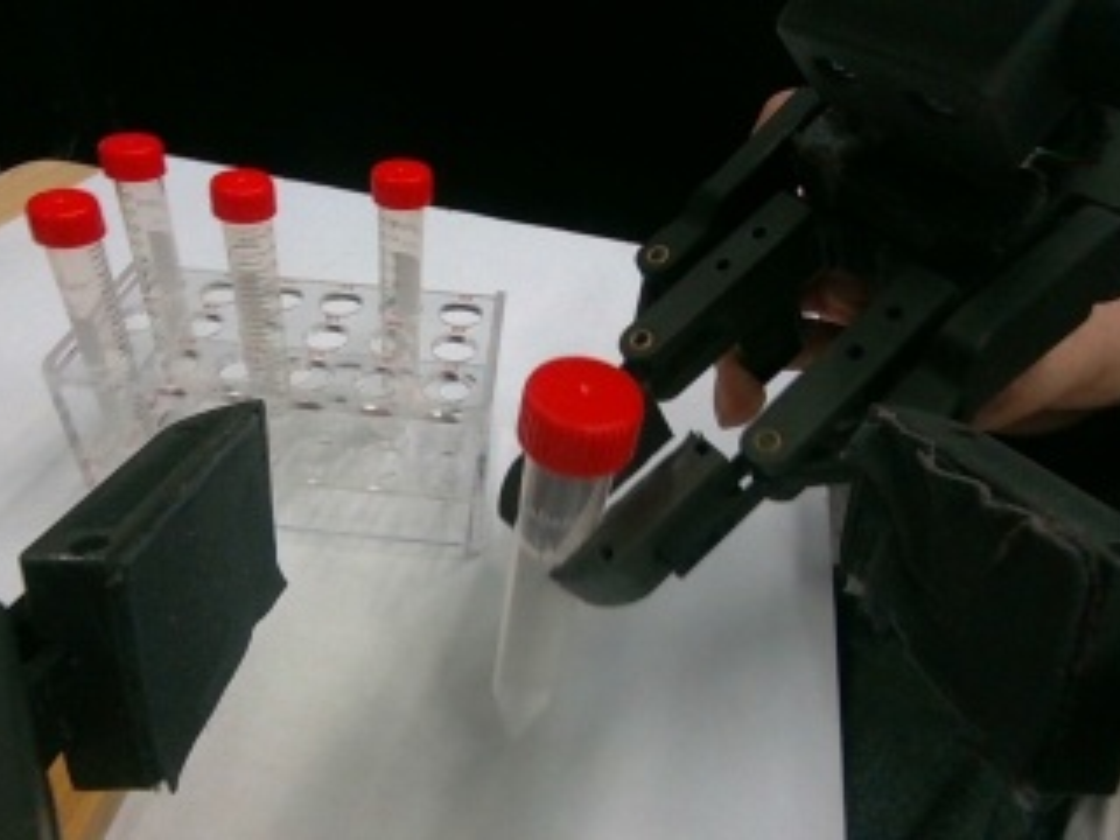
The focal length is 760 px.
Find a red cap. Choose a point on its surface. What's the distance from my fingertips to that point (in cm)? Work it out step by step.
Where the fingertips would meet: at (554, 471), depth ~ 11.4 cm
Red cap: at (579, 397), depth ~ 13.0 cm
Ahead = object depth - fingertip depth = 13.0 - 11.4 = 1.6 cm
Right of the fingertips ~ 0.6 cm
Down from the fingertips ~ -1.2 cm
Total distance = sqrt(ahead**2 + right**2 + down**2) = sqrt(1.6**2 + 0.6**2 + (-1.2)**2) = 2.1 cm
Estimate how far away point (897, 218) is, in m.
0.147
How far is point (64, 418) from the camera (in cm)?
26.8
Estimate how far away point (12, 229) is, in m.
0.472
